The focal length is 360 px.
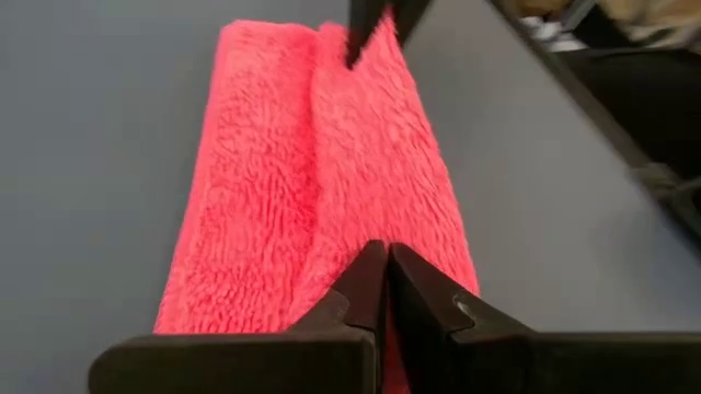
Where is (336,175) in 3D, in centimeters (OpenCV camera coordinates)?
(-0.6, -0.8, 12.0)

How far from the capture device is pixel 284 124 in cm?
14.4

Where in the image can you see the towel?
(318, 175)

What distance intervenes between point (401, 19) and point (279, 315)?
13.4 cm

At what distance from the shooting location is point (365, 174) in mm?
119

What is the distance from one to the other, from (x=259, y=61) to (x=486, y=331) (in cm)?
14.2

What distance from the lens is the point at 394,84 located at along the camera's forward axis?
5.27 inches

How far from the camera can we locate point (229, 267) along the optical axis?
0.114 metres

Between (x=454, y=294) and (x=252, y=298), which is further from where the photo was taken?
(x=252, y=298)

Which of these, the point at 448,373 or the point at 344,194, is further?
the point at 344,194

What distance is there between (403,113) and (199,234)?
8.2 cm

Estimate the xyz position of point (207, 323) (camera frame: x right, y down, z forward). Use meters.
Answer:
(-0.043, 0.037, 0.105)

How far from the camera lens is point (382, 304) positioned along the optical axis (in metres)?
0.076

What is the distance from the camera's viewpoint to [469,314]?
0.210 feet

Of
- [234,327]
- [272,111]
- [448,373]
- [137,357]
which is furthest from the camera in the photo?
[272,111]

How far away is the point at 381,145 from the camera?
0.123m

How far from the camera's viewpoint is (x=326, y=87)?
0.139 metres

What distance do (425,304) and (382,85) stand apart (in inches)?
3.60
